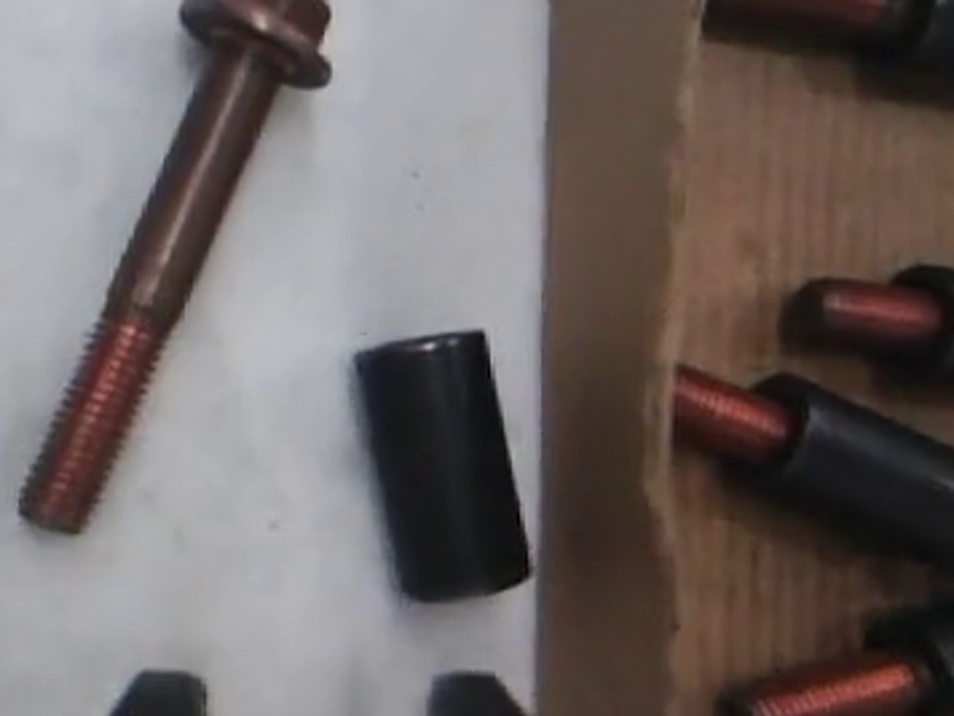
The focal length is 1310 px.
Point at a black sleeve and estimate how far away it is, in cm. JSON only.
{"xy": [440, 465], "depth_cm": 16.3}
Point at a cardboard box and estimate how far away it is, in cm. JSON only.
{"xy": [606, 307], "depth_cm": 16.4}
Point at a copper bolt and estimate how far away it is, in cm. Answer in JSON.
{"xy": [180, 250], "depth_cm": 15.7}
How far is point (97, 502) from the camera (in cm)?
16.3
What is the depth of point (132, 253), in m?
0.157
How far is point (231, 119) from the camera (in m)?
0.158
